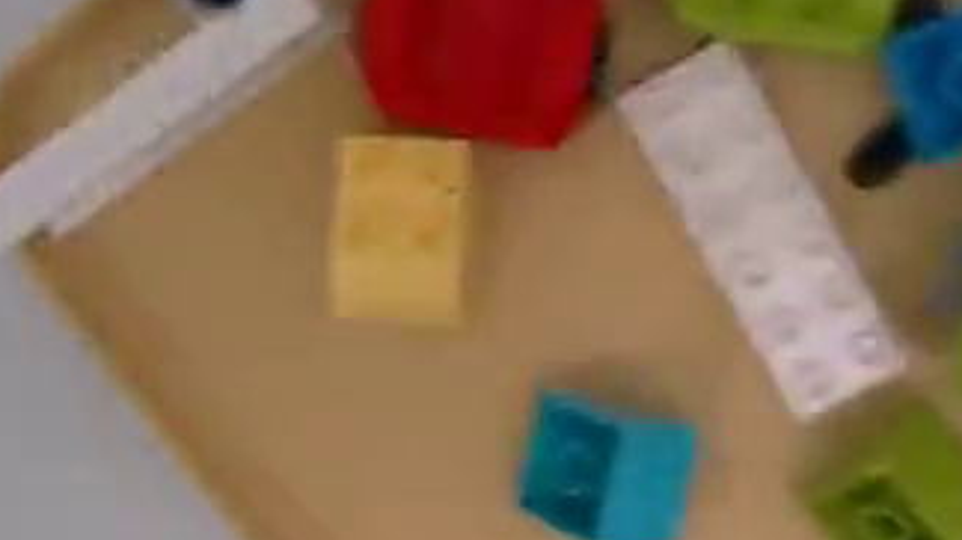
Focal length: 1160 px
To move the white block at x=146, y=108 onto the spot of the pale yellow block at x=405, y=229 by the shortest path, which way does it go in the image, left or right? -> right
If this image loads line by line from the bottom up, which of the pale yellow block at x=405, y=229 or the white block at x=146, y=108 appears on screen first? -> the pale yellow block
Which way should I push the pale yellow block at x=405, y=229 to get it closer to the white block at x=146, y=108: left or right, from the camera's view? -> left
